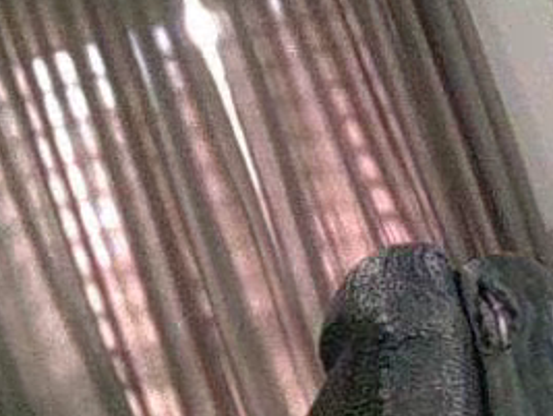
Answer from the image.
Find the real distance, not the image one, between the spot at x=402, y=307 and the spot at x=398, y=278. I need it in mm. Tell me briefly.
~6 mm

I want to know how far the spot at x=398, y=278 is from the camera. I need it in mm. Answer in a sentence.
It's about 81 mm away.

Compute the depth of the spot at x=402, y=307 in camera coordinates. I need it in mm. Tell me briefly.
Close to 76 mm.

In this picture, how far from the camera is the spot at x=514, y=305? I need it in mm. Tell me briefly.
Roughly 77 mm.

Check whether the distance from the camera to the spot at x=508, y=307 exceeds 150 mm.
no

